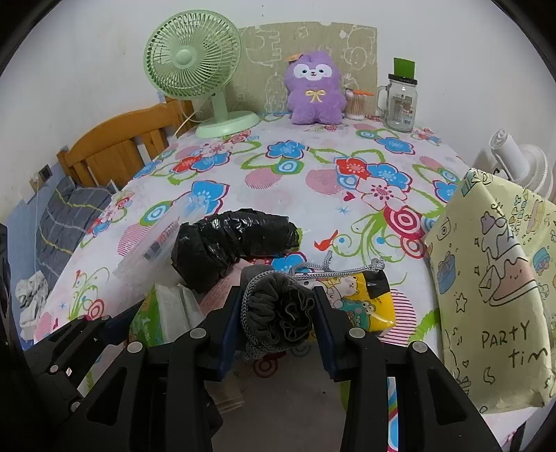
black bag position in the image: [233, 240]
